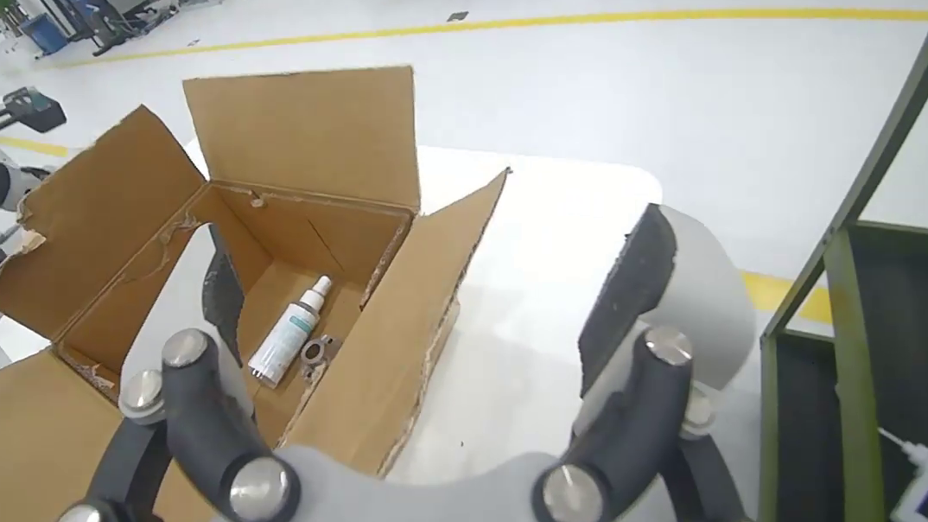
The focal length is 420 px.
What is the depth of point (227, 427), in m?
0.068
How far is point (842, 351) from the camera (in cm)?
47.3
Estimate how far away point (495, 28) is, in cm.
226.2
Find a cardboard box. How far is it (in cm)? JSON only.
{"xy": [313, 164], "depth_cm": 40.9}
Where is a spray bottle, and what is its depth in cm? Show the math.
Pixel: (297, 322)
Edge pixels: (258, 379), (329, 277)
Apparent size = √((329 - 258)² + (379 - 277)²) = 124 px
Real size ≈ 13.6 cm
Depth = focal length × real size / apparent size = 420 × 13.6 / 124 = 46.1 cm
